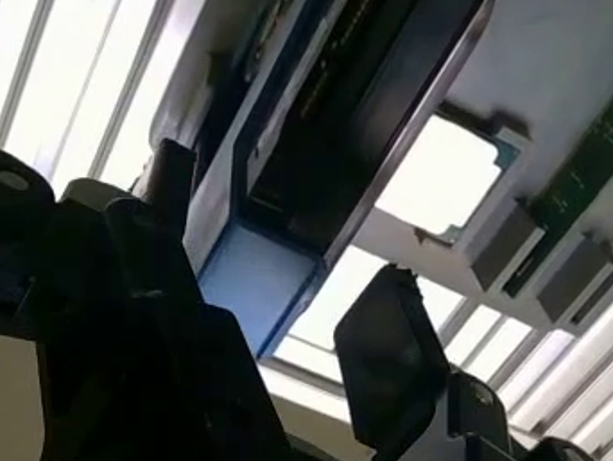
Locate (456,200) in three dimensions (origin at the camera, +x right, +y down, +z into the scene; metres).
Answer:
(0.060, -0.012, 0.294)

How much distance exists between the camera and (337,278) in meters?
0.336

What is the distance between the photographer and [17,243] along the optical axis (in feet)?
0.315

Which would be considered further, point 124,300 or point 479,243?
point 479,243

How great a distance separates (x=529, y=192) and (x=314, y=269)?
18.6 centimetres

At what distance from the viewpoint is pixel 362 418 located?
140 millimetres

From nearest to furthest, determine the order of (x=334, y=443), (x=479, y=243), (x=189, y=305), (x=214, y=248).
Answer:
1. (x=189, y=305)
2. (x=214, y=248)
3. (x=479, y=243)
4. (x=334, y=443)

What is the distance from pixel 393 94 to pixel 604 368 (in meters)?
0.286

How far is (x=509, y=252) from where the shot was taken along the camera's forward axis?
29.6 centimetres

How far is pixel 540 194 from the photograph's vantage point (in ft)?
0.981

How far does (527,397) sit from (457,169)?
146mm

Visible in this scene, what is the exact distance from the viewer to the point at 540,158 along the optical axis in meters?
0.293

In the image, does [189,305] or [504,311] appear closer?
[189,305]

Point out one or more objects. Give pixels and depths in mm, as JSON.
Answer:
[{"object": "disk", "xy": [371, 54], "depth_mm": 120}]

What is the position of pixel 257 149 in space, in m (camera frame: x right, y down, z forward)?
(-0.010, -0.016, 0.142)

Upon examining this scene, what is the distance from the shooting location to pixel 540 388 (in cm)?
36.6

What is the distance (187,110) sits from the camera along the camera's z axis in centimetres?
26.4

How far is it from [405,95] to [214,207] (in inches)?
1.92
